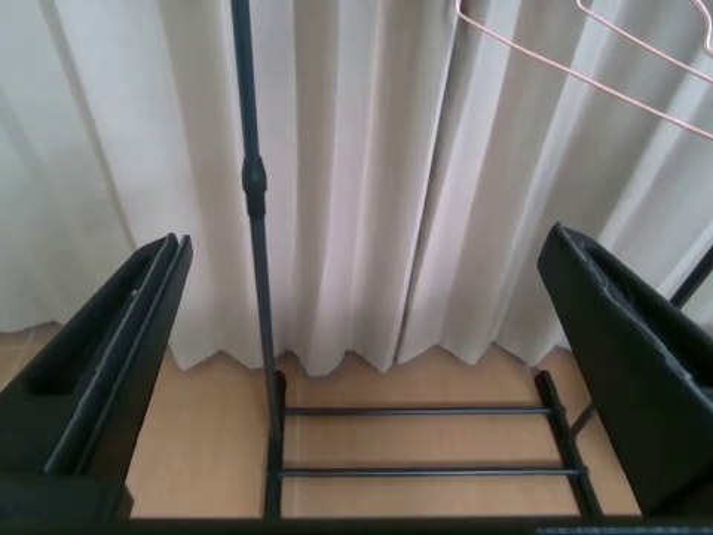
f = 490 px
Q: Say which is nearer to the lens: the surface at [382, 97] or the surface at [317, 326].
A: surface at [382, 97]
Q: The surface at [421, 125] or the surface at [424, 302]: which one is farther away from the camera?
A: surface at [424, 302]
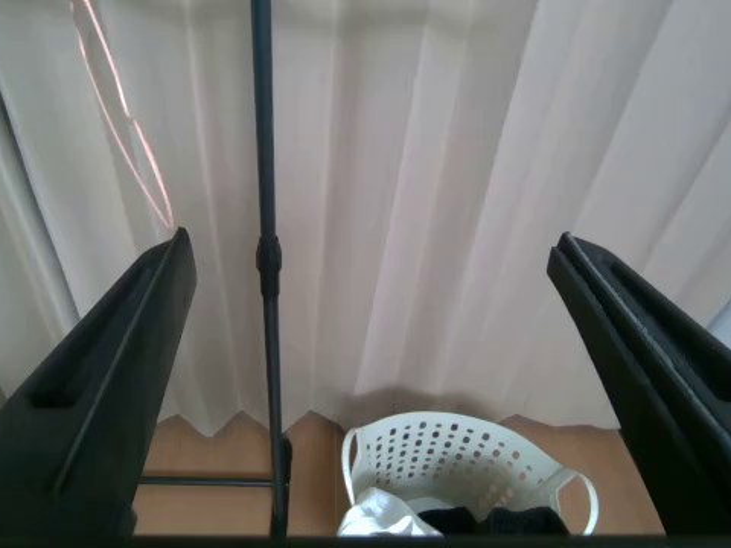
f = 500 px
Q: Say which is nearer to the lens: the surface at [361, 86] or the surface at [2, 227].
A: surface at [361, 86]
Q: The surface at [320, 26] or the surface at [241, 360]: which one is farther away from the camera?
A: surface at [241, 360]
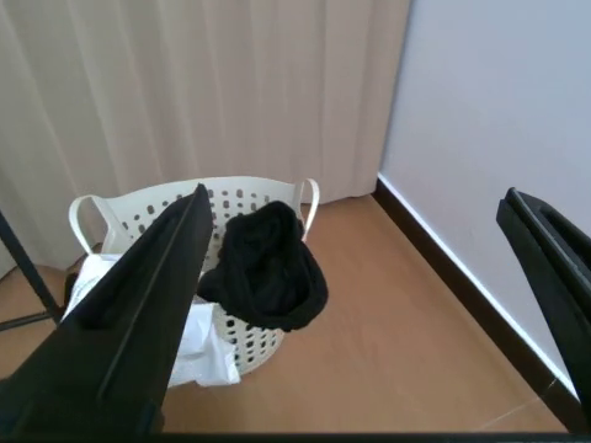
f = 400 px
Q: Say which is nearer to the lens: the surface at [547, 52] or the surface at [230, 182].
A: surface at [547, 52]
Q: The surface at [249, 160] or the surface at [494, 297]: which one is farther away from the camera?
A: surface at [249, 160]
